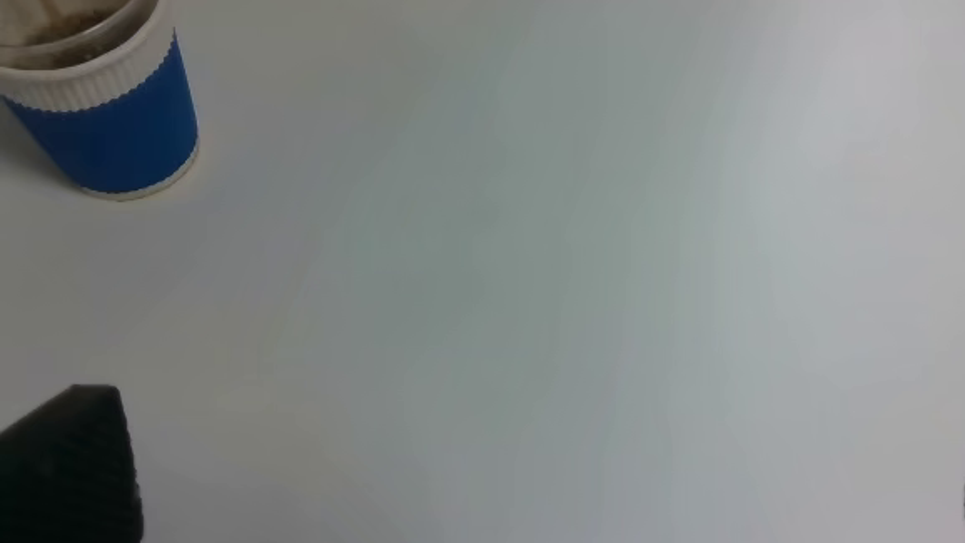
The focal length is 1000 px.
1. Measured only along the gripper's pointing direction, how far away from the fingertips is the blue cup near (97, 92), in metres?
The blue cup near (97, 92) is 0.248 metres ahead.
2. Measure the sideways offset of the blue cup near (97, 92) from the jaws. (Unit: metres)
0.156 metres left or so.
